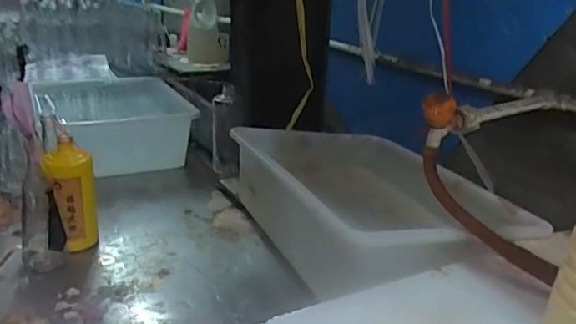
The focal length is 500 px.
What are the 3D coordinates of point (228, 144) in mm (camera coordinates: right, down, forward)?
(-133, -40, 1120)

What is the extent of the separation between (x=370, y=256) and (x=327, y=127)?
56.7 cm

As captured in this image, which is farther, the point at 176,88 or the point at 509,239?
the point at 176,88

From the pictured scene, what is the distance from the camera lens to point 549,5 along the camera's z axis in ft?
2.95

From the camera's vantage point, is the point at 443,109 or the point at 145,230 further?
the point at 145,230

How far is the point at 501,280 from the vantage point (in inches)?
27.30

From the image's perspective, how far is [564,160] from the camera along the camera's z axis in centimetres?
92.6

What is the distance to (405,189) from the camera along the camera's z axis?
1010 mm

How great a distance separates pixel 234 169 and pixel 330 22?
14.97 inches

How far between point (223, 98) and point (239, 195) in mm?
216

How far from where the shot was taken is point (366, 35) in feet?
2.38

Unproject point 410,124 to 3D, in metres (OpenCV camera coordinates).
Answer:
(0.296, -0.092, 1.214)

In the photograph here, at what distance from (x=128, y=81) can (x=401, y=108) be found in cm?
66.0

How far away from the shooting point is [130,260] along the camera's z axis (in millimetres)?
853

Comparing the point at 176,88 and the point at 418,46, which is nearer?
the point at 418,46

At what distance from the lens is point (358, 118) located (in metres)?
1.19

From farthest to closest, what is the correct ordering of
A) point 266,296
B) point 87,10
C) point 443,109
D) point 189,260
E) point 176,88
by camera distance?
point 176,88 → point 87,10 → point 189,260 → point 266,296 → point 443,109

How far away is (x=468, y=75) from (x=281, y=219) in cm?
48.9

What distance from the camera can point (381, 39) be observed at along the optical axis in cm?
105.9

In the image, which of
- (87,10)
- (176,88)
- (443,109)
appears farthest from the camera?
(176,88)

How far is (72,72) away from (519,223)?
41.05 inches

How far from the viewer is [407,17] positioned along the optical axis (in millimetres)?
1042

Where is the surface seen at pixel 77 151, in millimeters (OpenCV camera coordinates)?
(-322, -16, 765)
